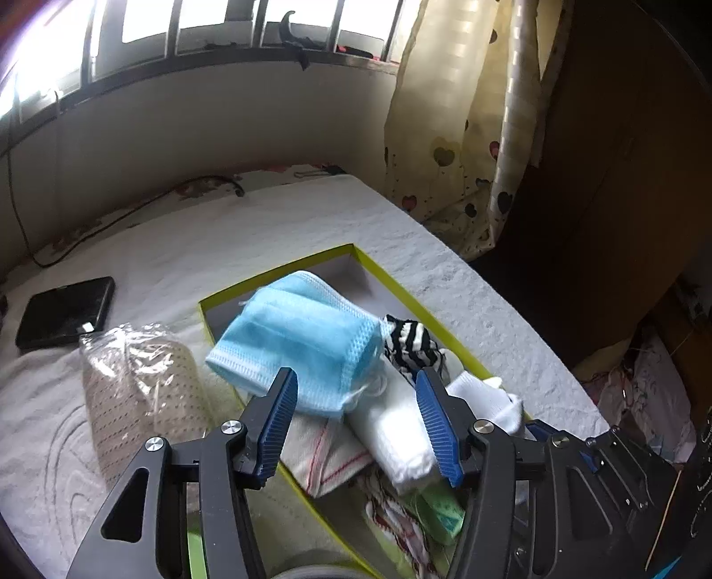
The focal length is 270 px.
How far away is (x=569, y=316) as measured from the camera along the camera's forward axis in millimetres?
754

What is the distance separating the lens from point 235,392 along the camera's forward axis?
0.171 metres

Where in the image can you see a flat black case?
[67,312]

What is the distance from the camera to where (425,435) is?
10.7cm

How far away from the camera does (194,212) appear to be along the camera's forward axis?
0.305 m

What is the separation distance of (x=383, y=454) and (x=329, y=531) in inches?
2.14

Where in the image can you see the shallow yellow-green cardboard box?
(423,316)

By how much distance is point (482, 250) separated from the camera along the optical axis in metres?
0.558

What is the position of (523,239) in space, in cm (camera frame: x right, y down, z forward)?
(58.1, -21.9, 80.2)

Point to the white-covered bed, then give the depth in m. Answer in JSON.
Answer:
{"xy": [267, 223], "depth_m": 0.310}

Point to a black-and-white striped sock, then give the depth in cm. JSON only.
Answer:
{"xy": [412, 339], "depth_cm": 16.8}

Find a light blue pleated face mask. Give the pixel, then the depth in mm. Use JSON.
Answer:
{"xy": [298, 343], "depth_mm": 133}

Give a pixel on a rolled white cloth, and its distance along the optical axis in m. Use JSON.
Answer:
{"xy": [392, 428], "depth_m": 0.118}

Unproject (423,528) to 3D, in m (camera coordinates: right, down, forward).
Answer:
(0.036, 0.117, 0.104)

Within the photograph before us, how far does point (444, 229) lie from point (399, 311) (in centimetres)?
50.2

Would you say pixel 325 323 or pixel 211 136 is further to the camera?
pixel 211 136

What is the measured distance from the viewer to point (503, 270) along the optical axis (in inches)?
33.37

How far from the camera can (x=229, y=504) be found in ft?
0.148

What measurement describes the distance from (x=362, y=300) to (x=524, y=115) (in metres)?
0.465

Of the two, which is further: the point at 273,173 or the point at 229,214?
the point at 273,173

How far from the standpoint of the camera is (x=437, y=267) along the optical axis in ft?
1.014

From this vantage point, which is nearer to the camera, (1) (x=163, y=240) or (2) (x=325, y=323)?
(2) (x=325, y=323)

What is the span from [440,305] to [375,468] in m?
0.183
